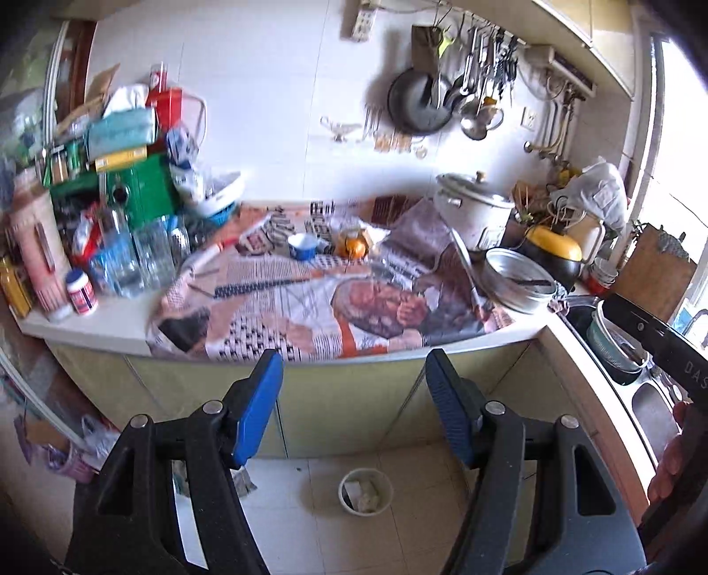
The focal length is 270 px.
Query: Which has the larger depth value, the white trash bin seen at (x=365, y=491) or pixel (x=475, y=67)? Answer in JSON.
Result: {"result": "white trash bin seen at (x=365, y=491)"}
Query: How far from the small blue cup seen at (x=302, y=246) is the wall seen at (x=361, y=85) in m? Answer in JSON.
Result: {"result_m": 0.517}
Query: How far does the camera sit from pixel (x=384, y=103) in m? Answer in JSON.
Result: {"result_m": 0.687}
